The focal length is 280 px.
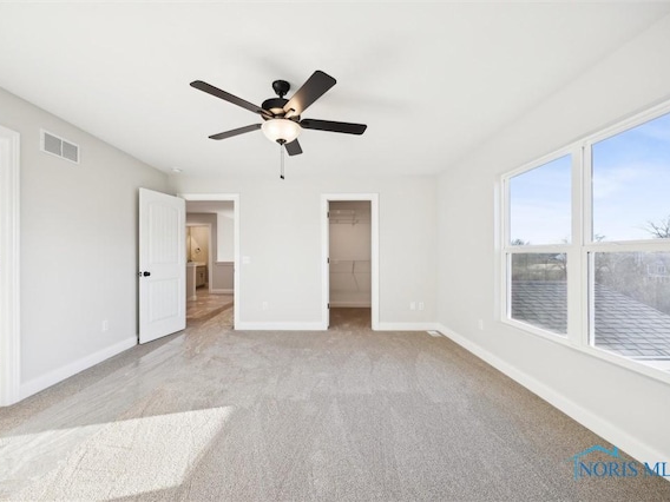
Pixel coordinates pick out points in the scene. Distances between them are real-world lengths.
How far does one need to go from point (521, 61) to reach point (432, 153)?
1.64 metres

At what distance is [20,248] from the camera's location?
83.4 inches

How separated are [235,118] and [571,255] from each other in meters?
2.95

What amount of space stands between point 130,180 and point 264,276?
7.24 feet

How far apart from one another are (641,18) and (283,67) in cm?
198

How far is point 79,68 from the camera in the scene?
1783 millimetres

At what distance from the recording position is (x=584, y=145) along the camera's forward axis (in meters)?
2.05

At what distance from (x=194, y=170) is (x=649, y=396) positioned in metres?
4.93

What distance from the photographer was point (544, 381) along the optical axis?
233cm

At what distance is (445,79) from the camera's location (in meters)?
2.02

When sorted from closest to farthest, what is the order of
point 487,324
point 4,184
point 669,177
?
1. point 669,177
2. point 4,184
3. point 487,324

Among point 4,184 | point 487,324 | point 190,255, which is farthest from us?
point 190,255

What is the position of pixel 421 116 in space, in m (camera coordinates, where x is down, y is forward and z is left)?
(-1.22, 2.54, -0.77)

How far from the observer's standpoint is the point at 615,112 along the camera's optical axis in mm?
1818

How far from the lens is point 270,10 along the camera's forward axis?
4.61 feet

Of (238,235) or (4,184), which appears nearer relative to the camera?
(4,184)

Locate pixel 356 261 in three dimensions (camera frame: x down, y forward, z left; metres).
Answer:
(0.24, 6.70, -0.49)

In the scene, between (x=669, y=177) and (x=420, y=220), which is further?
(x=420, y=220)

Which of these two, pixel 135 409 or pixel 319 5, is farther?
pixel 135 409

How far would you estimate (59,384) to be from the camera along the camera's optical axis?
238cm

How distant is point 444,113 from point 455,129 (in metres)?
0.39

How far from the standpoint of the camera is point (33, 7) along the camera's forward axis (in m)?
1.35

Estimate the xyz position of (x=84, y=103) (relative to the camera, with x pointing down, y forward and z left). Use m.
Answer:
(-1.22, 2.18, 2.08)
